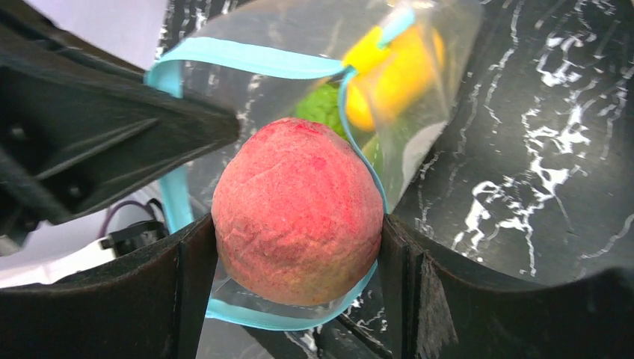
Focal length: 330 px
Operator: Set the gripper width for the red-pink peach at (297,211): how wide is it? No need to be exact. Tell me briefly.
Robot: Maybe 64 millimetres.
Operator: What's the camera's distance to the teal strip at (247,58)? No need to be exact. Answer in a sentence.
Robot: Its depth is about 114 millimetres.
